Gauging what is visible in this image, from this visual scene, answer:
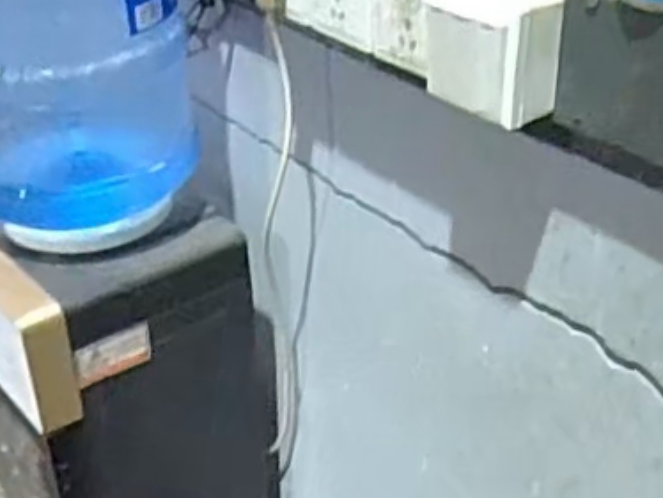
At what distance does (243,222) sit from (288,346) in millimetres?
163

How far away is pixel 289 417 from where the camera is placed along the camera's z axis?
1.31 m

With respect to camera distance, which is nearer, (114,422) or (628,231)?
(628,231)

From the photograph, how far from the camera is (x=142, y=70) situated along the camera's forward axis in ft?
3.28

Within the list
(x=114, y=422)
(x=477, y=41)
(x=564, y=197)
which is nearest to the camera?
(x=477, y=41)

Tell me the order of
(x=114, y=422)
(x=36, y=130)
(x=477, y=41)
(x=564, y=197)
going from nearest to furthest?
(x=477, y=41) → (x=564, y=197) → (x=36, y=130) → (x=114, y=422)

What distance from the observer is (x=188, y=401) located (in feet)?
3.73

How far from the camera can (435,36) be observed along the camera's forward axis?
725 mm

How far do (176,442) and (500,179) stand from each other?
51.8 centimetres

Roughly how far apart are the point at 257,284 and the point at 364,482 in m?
0.27

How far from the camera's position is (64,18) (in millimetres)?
929

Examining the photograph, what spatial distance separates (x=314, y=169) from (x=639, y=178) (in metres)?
0.43

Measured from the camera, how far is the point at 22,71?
0.95 meters

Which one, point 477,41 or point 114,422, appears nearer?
point 477,41

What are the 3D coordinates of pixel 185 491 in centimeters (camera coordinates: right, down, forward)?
(-16.9, 28.0, 116.3)

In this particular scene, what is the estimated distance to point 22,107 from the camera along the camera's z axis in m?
0.97

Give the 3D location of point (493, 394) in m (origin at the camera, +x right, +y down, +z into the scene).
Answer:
(0.151, 0.136, 0.946)

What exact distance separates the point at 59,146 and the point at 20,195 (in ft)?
0.28

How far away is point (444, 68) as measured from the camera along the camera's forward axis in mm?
730

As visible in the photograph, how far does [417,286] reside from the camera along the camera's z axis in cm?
99.2

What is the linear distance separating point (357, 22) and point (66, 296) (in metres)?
0.43

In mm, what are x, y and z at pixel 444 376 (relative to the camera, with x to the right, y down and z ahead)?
(112, 127, 1007)

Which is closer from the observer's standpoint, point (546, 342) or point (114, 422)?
point (546, 342)
